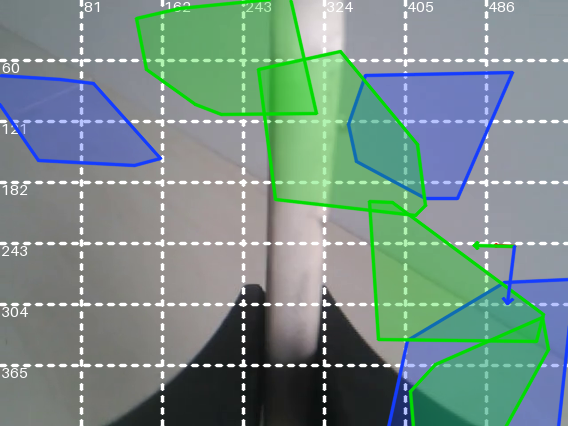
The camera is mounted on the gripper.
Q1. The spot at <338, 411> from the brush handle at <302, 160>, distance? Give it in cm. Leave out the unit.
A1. 3.9

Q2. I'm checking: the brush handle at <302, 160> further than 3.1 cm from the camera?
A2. Yes

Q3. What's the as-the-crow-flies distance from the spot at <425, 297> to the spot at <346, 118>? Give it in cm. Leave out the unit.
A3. 18.4

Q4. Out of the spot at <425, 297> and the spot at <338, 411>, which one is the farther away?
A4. spot at <425, 297>

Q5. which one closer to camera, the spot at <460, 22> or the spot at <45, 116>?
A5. spot at <460, 22>

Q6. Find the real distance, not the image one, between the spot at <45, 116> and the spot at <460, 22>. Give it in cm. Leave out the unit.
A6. 64.9

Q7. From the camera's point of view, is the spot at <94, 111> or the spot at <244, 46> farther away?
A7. spot at <94, 111>

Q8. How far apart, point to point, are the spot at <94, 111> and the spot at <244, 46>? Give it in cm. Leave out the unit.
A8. 38.0

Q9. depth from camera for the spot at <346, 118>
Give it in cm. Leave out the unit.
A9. 38.2

